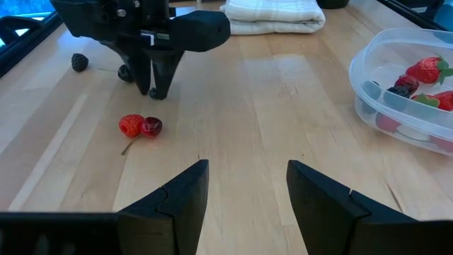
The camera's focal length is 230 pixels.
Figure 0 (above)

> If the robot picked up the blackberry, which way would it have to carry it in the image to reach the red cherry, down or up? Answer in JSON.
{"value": "down"}
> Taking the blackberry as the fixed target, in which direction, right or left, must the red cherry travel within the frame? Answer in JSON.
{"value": "left"}
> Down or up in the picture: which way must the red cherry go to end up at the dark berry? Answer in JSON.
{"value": "up"}
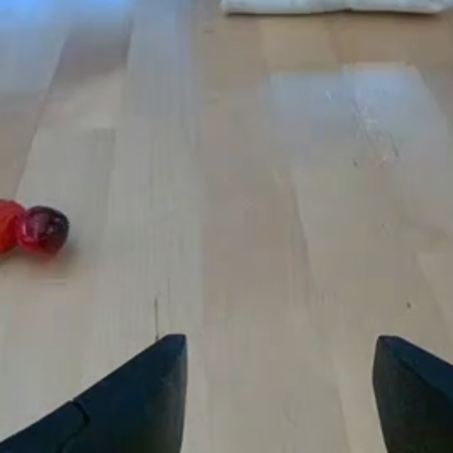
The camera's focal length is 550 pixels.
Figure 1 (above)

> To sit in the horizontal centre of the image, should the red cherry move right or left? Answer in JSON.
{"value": "right"}
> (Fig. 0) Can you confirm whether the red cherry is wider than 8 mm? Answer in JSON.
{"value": true}
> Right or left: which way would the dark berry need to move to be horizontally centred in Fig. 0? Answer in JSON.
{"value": "right"}
